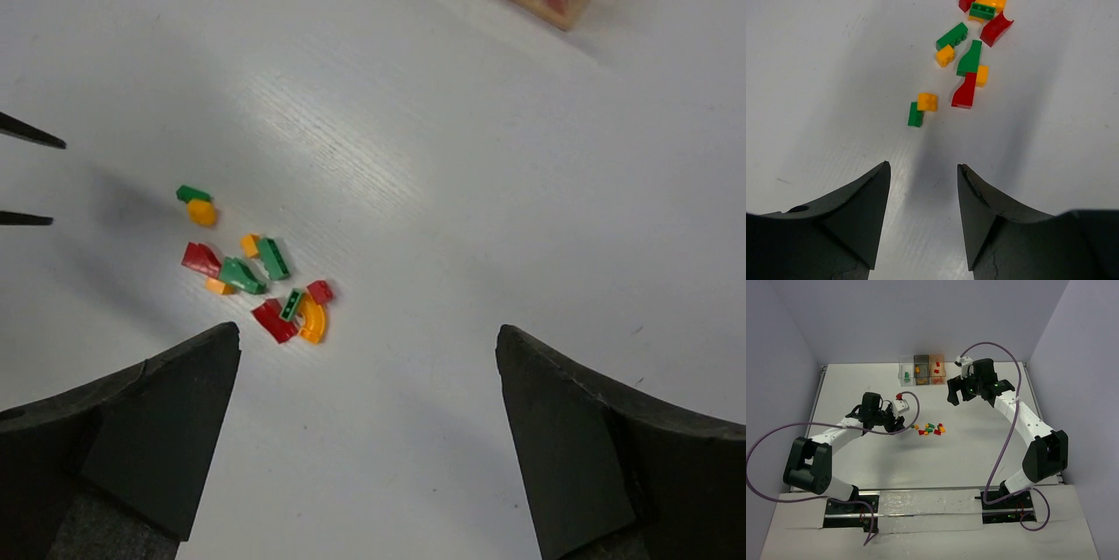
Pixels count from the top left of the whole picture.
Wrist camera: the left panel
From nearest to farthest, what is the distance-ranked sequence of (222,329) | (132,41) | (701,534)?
1. (701,534)
2. (222,329)
3. (132,41)

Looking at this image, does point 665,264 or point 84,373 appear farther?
point 84,373

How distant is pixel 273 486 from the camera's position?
35.3cm

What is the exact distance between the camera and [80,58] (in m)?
0.38

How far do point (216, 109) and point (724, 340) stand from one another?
40.8cm

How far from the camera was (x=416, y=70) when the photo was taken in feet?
1.11

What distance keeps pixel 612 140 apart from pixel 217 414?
12.30 inches

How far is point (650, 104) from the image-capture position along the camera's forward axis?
315 millimetres

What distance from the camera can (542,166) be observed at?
0.33m

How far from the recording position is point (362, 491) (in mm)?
343

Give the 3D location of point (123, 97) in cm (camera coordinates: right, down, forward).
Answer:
(-21.3, -14.8, 37.2)

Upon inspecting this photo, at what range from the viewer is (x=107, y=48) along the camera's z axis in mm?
374

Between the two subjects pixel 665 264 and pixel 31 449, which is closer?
pixel 31 449

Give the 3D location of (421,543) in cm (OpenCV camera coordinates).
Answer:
(2.9, 19.7, 33.7)

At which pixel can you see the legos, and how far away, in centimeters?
(273, 258), 33.9 centimeters

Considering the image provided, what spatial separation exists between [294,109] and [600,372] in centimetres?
29.7

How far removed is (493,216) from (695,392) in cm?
18.3

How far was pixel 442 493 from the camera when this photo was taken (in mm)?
335
